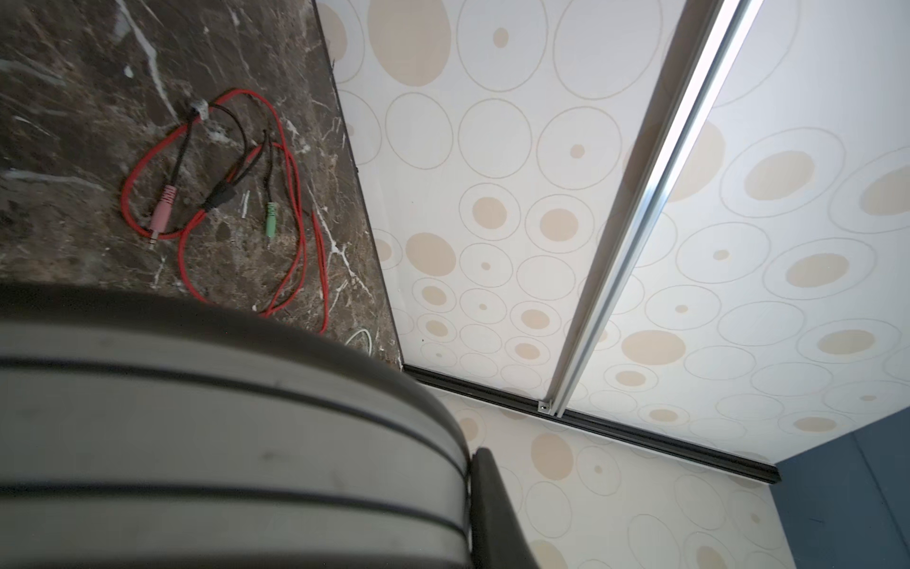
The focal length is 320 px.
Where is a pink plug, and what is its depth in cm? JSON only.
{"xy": [162, 210], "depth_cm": 24.0}
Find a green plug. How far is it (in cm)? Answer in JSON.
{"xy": [270, 206], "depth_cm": 33.9}
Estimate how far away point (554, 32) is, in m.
0.345
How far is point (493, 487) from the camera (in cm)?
7.4
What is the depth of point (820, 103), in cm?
31.7
